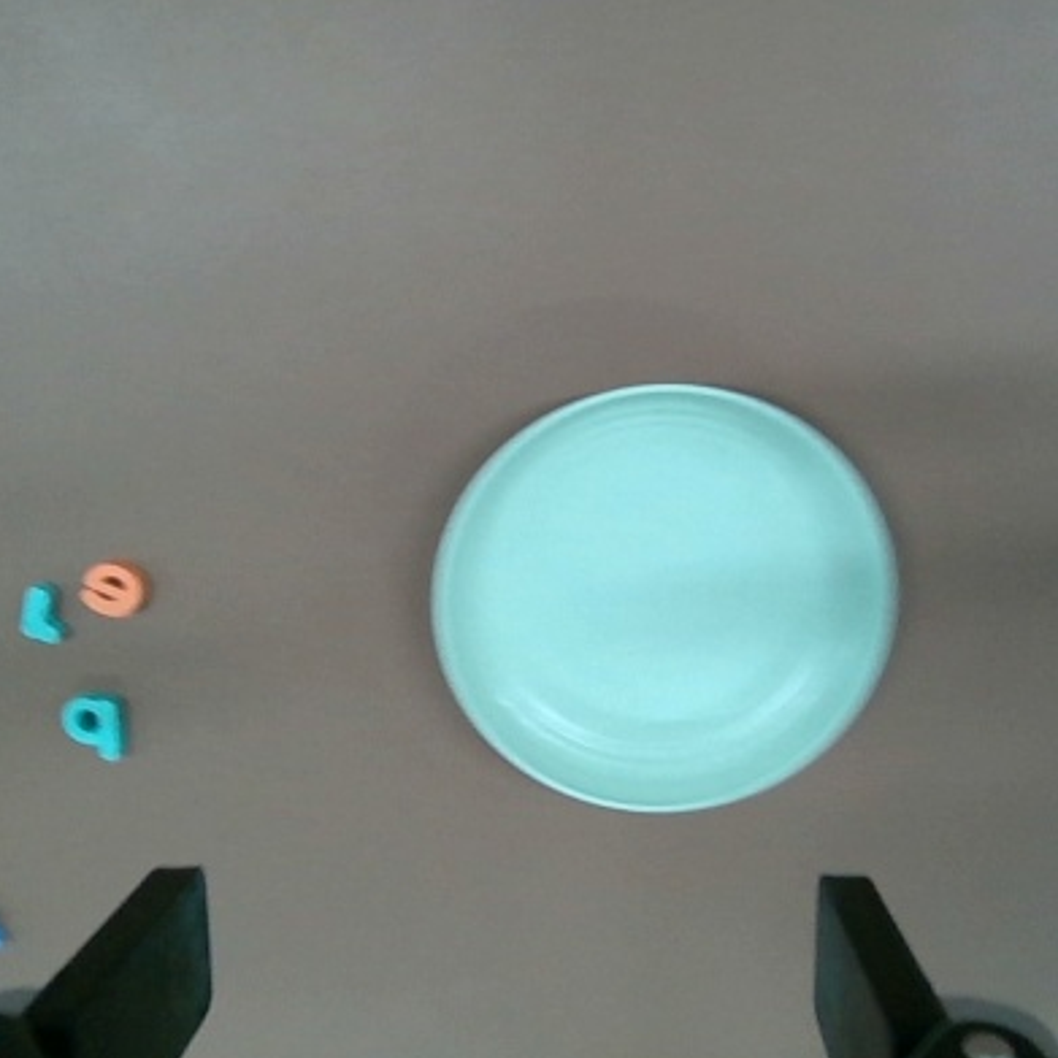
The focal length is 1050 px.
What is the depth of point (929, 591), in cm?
48.0
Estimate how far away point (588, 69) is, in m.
0.417
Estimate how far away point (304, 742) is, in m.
0.504
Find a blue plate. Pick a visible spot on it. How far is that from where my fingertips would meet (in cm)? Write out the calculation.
Where the fingertips would meet: pixel (522, 899), depth ≈ 16.4 cm
Blue plate: pixel (667, 569), depth ≈ 47.5 cm
Forward = object depth - fingertip depth = 47.5 - 16.4 = 31.1 cm
Right of the fingertips ≈ 4.5 cm
Down from the fingertips ≈ -3.7 cm
Straight-line distance = √(forward² + right² + down²) = √(31.1² + 4.5² + (-3.7)²) = 31.6 cm
